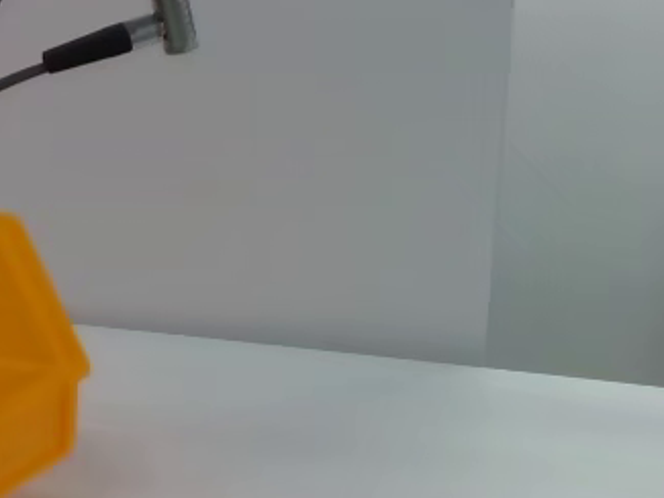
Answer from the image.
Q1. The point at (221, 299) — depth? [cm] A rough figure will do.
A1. 86 centimetres.

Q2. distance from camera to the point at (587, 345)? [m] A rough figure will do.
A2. 2.57 metres.

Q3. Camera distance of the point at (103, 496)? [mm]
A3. 541 millimetres.

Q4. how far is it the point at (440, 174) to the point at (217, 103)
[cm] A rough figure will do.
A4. 16 centimetres.

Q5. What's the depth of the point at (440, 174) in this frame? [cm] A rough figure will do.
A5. 82 centimetres.

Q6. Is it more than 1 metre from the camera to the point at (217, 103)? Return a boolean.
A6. False

